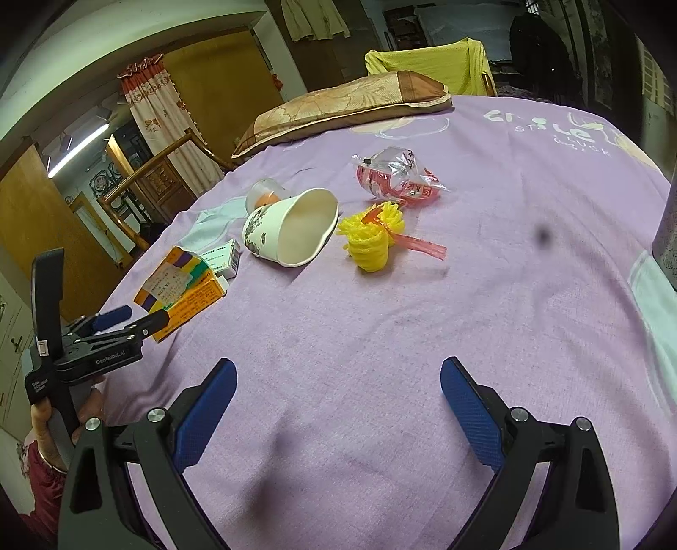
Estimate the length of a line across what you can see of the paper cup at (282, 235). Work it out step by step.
Actual span ≈ 9.5 cm
Edges: (248, 248), (338, 215)
Span in the image = √((338 - 248)² + (248 - 215)²) = 96 px
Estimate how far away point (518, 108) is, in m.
0.373
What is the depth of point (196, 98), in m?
1.396
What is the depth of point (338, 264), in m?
0.216
